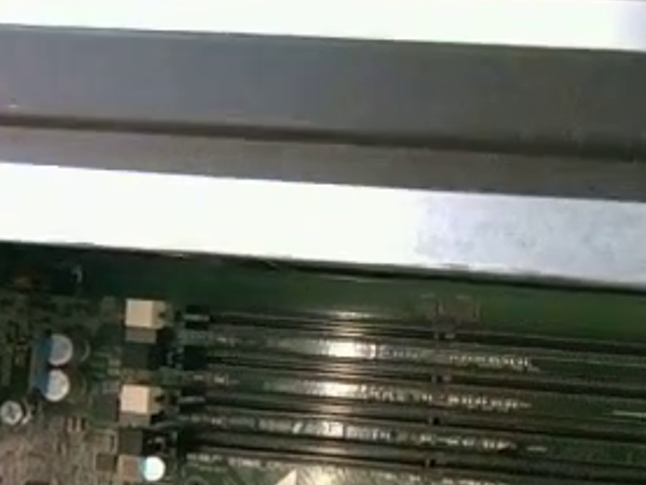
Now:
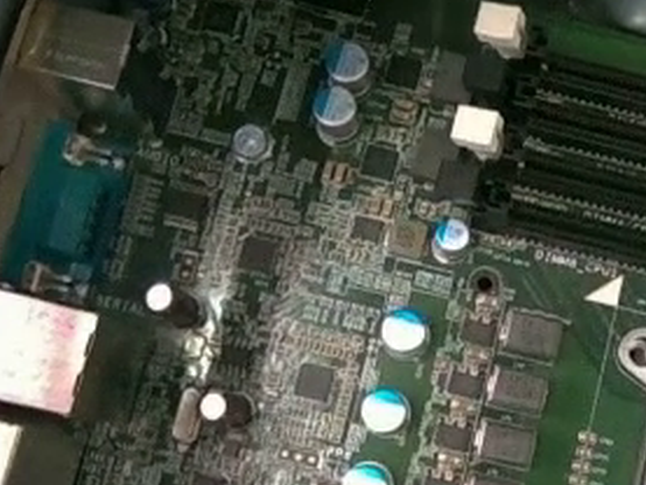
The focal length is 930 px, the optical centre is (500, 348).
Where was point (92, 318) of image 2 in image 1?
out of view
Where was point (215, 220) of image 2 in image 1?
[3, 472]
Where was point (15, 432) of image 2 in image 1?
out of view
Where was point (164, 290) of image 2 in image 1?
out of view
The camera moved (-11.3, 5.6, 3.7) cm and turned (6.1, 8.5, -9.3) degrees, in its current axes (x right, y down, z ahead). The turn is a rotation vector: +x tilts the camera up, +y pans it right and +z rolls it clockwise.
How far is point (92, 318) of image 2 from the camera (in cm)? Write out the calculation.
Same point in image 1: out of view, so can't triangulate
Depth by eye ≈ 14.3 cm
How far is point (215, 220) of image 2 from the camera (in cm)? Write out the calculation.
Same point in image 1: (3, 472)
Lens distortion: small
Corrected for the turn = (3, 472) rotated by (-6.1, -8.5, 9.3) degrees = (-226, 488)
Disparity in x = -226 - 215 = -441 px
Pixels from centre = -226 - 500 = -726 px
Depth = (focal length · move right - pixels from centre · move ahead) / disparity = (930 · (-11.3) - (-726) · 3.7) / (-441) = (-10509 - (-2686.2)) / (-441) = -7822.8 / (-441) = 17.7 cm
